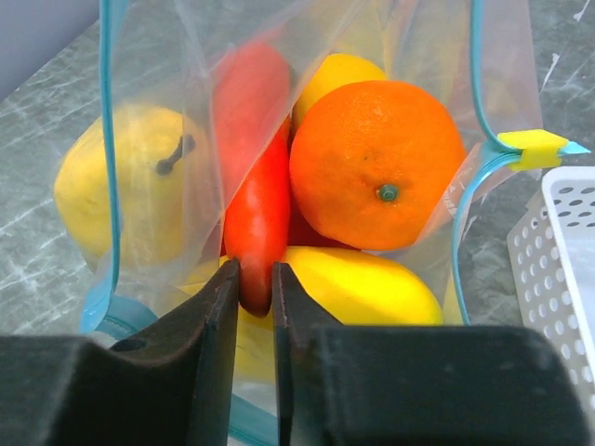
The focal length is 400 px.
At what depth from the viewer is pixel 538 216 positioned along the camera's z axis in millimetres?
289

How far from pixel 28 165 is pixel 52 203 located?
0.202 feet

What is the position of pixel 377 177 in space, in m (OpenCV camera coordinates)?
(0.029, -0.017, 0.150)

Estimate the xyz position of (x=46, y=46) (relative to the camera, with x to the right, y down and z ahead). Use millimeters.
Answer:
(-308, -216, 472)

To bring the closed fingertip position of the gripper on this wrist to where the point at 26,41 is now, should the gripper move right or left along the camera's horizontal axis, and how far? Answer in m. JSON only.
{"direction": "left", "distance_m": 0.307}

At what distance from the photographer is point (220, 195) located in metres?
0.16

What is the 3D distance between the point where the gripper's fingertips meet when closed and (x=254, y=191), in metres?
0.03

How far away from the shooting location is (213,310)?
95 mm

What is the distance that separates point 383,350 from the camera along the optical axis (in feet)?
0.11

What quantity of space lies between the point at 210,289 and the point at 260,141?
0.07 metres

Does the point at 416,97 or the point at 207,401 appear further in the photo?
the point at 416,97

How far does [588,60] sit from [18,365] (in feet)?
1.81

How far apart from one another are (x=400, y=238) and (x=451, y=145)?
39 millimetres

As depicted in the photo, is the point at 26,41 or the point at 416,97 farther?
the point at 26,41

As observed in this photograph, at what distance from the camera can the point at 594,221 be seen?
32.5 cm

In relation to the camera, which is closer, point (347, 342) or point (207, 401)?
point (347, 342)

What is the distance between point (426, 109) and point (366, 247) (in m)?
0.06

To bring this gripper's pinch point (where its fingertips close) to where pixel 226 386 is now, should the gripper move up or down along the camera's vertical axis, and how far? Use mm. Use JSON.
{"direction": "down", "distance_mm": 23}

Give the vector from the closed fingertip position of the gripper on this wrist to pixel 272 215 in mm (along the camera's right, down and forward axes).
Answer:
(5, -21, 4)

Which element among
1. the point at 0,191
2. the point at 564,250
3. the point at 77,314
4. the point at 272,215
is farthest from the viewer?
the point at 0,191

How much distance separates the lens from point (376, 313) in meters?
0.15

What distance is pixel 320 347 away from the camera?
35 mm

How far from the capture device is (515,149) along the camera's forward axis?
0.362ft

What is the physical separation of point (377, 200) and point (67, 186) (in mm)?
132

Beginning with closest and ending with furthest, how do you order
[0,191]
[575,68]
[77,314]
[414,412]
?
1. [414,412]
2. [77,314]
3. [0,191]
4. [575,68]

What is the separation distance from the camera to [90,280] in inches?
13.58

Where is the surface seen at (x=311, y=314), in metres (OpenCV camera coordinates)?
(0.003, 0.021, 0.094)
